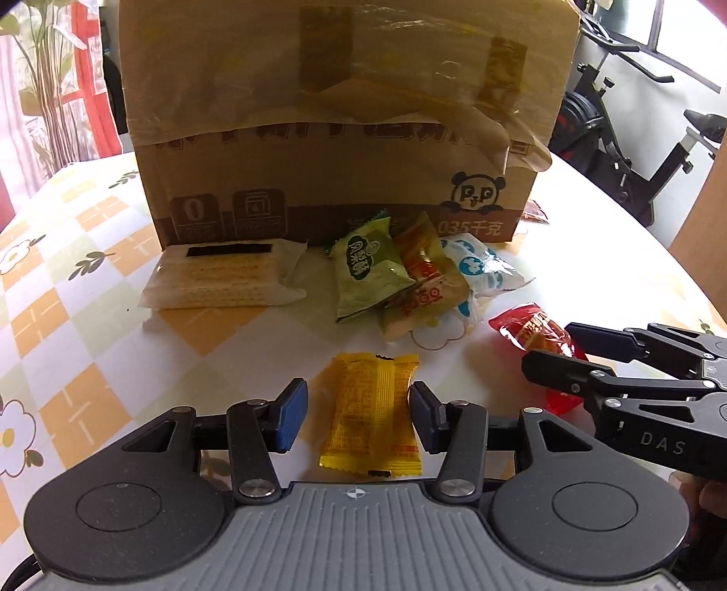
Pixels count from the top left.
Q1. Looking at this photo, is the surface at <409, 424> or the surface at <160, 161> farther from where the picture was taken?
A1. the surface at <160, 161>

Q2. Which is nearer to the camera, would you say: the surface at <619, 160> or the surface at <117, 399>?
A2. the surface at <117, 399>

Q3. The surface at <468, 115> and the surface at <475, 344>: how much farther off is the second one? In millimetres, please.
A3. about 51 millimetres

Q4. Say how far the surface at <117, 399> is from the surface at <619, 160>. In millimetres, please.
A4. about 1432 millimetres

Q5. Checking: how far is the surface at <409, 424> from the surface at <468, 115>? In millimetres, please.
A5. about 152 millimetres

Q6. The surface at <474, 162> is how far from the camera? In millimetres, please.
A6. about 209 millimetres

